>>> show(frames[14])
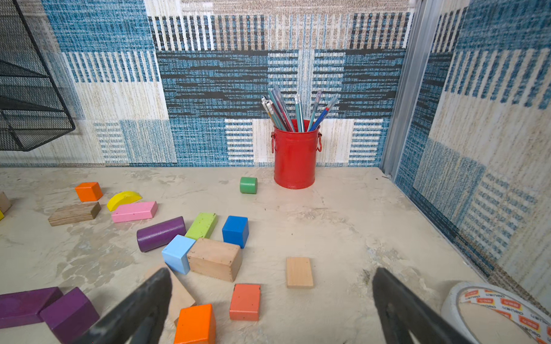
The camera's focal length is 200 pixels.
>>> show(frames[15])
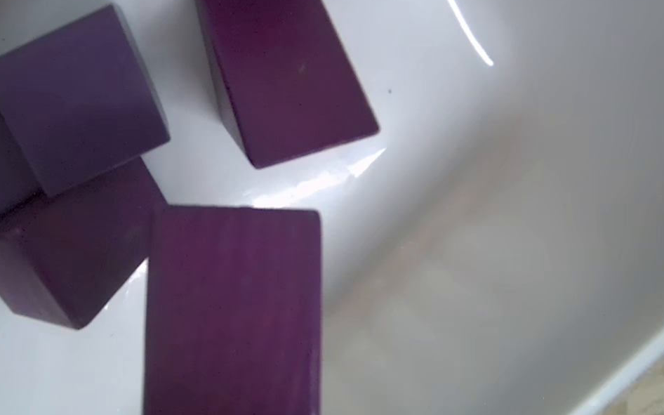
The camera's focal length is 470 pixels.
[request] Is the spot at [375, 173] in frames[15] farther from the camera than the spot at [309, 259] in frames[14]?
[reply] No.
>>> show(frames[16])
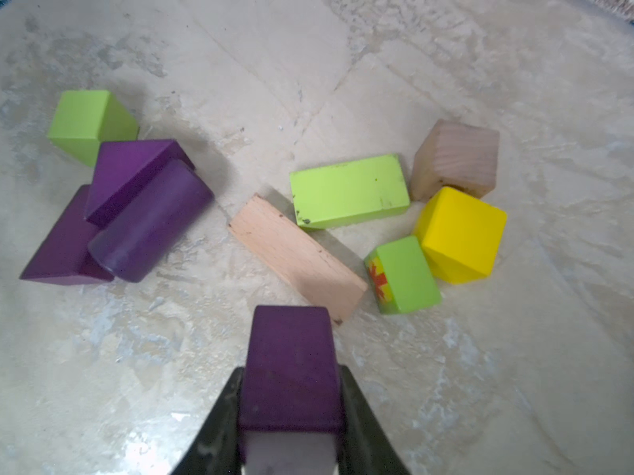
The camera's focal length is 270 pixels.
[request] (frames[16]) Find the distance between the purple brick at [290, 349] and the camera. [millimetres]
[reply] Approximately 90 mm.
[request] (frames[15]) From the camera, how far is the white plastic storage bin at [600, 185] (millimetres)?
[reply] Approximately 137 mm.
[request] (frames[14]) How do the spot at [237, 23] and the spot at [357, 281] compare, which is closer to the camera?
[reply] The spot at [357, 281].
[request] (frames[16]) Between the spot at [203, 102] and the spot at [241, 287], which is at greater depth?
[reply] The spot at [203, 102].
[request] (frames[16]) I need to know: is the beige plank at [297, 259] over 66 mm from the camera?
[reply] Yes.
